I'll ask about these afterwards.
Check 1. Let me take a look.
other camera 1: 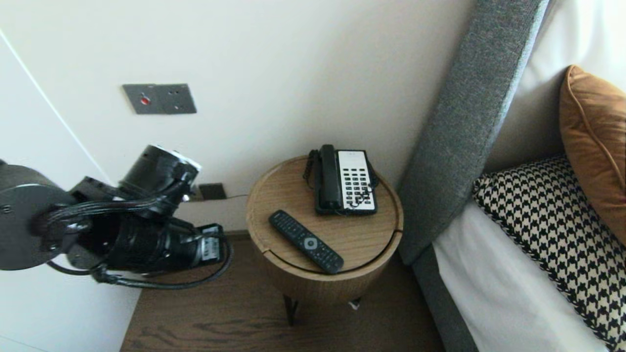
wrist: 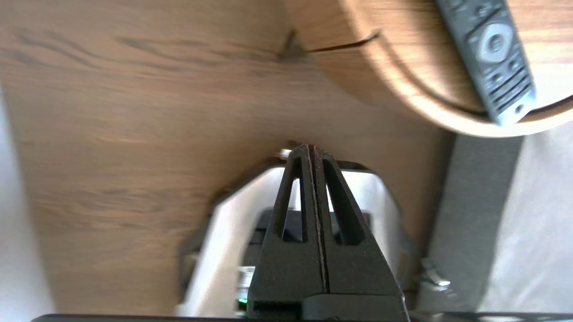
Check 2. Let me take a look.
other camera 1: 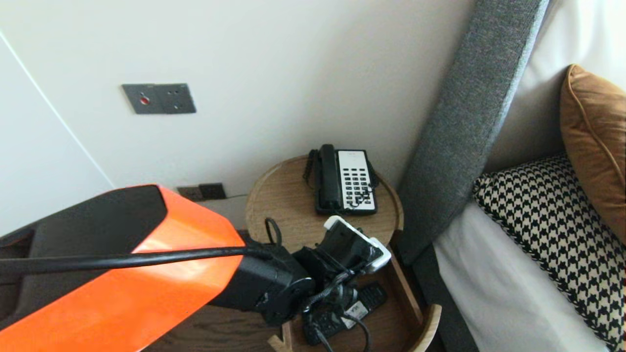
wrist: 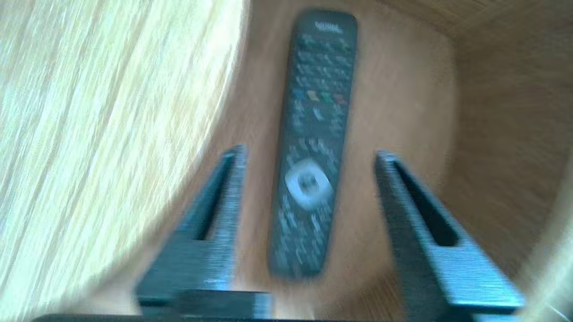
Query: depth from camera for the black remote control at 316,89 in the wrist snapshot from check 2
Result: 20.2 cm
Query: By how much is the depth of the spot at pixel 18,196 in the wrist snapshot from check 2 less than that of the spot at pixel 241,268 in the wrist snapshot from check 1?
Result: 58.2 cm
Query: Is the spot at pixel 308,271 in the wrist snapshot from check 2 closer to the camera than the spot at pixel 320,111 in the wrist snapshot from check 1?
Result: yes
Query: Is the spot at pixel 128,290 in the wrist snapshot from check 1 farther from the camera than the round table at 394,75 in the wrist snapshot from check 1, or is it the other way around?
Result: the spot at pixel 128,290 in the wrist snapshot from check 1
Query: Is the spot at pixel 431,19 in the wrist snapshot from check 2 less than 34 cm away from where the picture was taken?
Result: yes
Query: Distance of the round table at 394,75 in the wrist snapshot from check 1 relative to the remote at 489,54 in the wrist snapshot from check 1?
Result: 7.4 cm
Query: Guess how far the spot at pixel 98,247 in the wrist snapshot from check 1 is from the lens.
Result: 91.3 cm
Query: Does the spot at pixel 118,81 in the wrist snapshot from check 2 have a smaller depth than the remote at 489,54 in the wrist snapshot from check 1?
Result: yes
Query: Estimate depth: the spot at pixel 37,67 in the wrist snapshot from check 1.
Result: 74.1 cm
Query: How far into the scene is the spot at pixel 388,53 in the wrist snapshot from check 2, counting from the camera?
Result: 22.2 cm
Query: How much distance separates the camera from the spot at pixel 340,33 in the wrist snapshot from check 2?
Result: 19.9 cm
